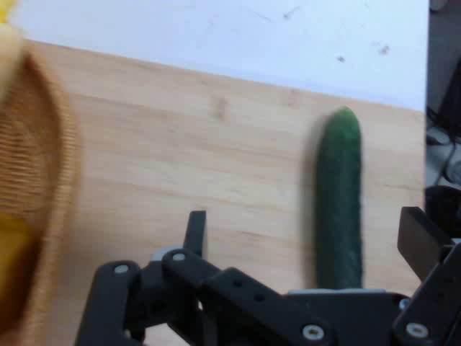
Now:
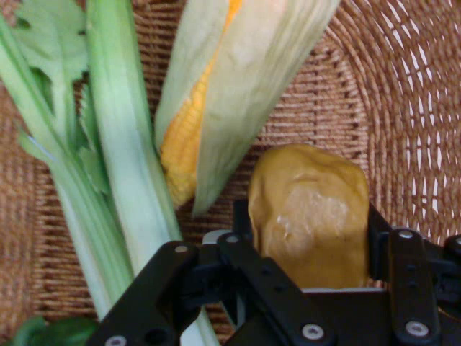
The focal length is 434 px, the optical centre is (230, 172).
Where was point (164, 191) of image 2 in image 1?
out of view
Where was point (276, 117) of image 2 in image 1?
out of view
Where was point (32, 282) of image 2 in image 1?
out of view
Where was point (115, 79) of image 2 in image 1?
out of view
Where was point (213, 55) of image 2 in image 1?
out of view
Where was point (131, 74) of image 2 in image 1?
out of view
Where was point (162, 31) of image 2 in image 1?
out of view
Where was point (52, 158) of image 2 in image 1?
out of view
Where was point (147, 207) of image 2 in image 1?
out of view
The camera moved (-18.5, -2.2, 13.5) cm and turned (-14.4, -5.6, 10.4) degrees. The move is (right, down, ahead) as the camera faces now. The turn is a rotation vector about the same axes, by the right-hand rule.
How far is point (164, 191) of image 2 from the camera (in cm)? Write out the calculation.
Same point in image 1: out of view, so can't triangulate
Depth ~ 19.5 cm
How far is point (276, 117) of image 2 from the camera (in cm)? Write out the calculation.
Same point in image 1: out of view, so can't triangulate
Depth ~ 23.0 cm
